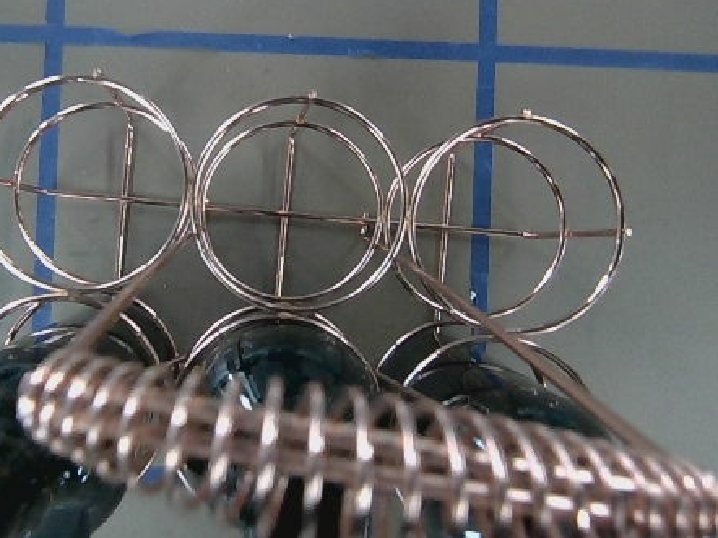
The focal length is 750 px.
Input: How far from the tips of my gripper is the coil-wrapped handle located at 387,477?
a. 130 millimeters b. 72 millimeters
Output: b.
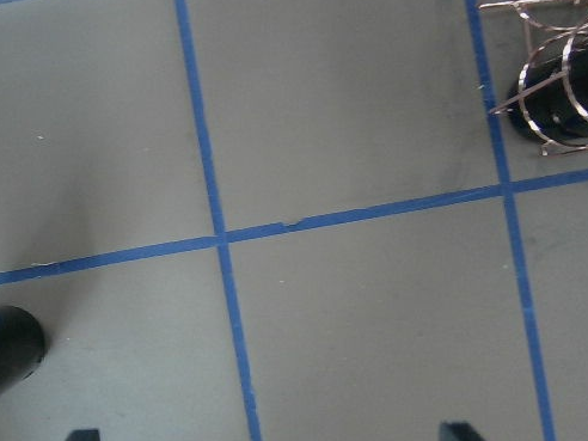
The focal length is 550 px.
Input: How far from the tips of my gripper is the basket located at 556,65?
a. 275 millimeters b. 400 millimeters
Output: b.
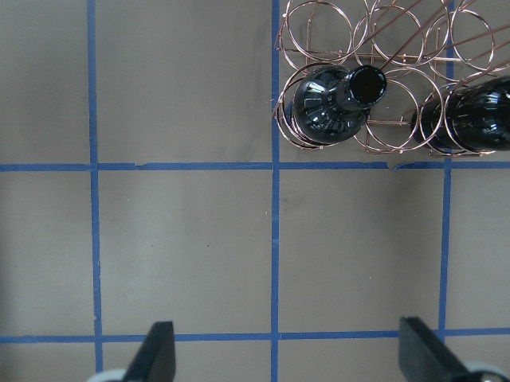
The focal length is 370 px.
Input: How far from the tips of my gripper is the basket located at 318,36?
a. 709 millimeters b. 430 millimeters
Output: b.
